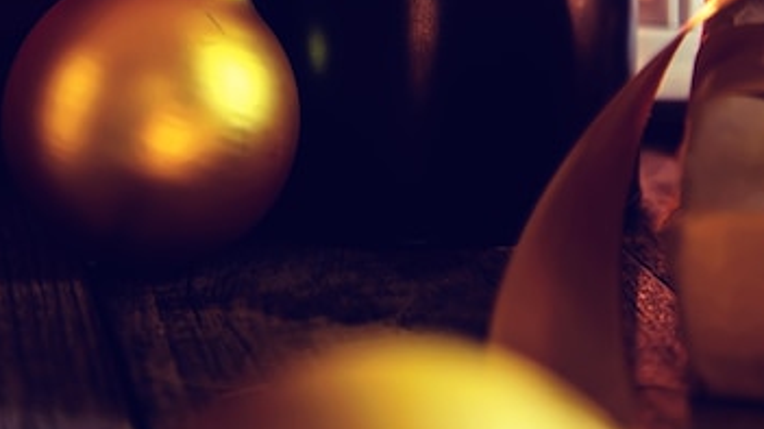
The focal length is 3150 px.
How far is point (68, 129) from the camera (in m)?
0.603
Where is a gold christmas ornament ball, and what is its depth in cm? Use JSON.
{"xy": [151, 114], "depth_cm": 59.9}
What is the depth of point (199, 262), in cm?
62.7
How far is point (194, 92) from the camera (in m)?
0.601
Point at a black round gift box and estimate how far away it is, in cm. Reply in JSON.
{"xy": [434, 14], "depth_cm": 62.9}
